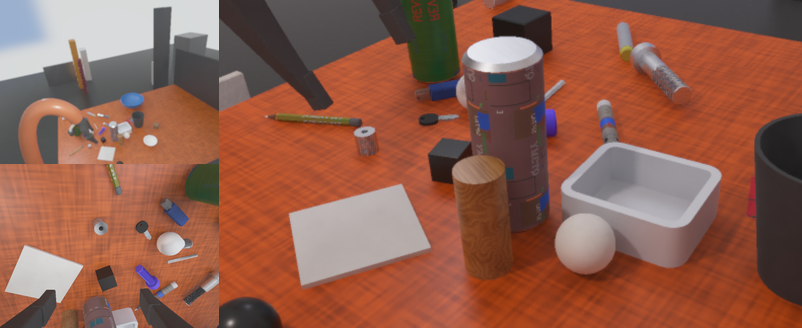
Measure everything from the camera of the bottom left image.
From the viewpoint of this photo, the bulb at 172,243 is 8.2 in away.
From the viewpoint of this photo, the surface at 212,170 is 6.5 in away.
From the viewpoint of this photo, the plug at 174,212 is 8.2 in away.
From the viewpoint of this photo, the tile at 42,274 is 8.3 in away.
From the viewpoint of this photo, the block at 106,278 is 8.6 in away.
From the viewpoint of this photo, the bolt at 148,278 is 10.0 in away.
